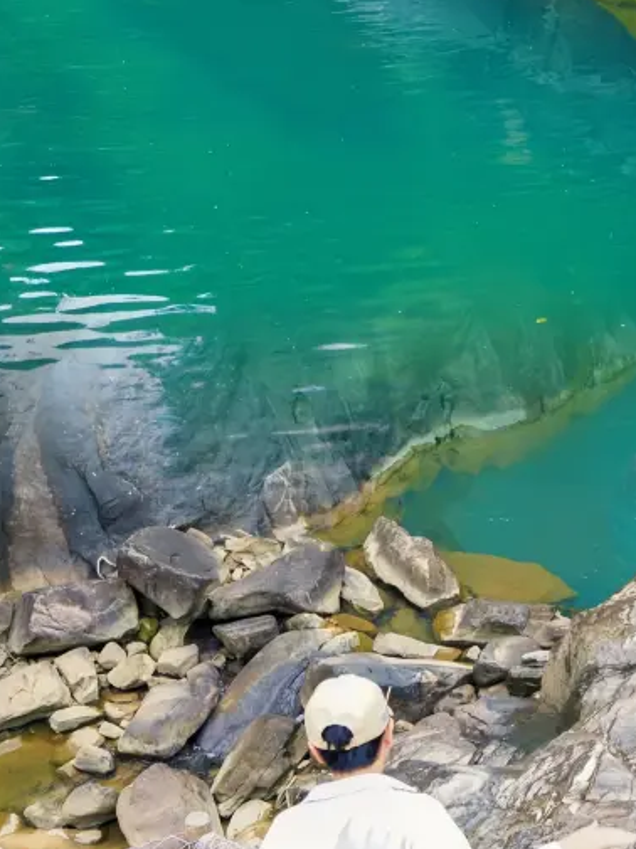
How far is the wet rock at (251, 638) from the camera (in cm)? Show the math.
Edge pixels: (218, 641), (280, 627)
Actual span ≈ 34.7 cm
Apparent span = √((280 − 218)² + (641 − 627)²) = 64 px
Focal length ≈ 1390 px
Distance from the camera = focal length × actual span / apparent span = 1390 × 34.7 / 64 = 753.6 cm
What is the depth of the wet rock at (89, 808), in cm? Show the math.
Edge pixels: (61, 806), (116, 806)
Actual span ≈ 25.9 cm
Apparent span = 116 − 61 = 55 px
Distance from the camera = focal length × actual span / apparent span = 1390 × 25.9 / 55 = 654.6 cm
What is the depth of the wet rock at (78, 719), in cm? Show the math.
Edge pixels: (49, 727), (100, 711)
Actual span ≈ 27.0 cm
Apparent span = √((100 − 49)² + (727 − 711)²) = 53 px
Distance from the camera = focal length × actual span / apparent span = 1390 × 27.0 / 53 = 708.1 cm
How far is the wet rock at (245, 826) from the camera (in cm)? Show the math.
Edge pixels: (259, 800), (239, 844)
Actual span ≈ 22.5 cm
Apparent span = √((259 − 239)² + (844 − 800)²) = 48 px
Distance from the camera = focal length × actual span / apparent span = 1390 × 22.5 / 48 = 651.6 cm
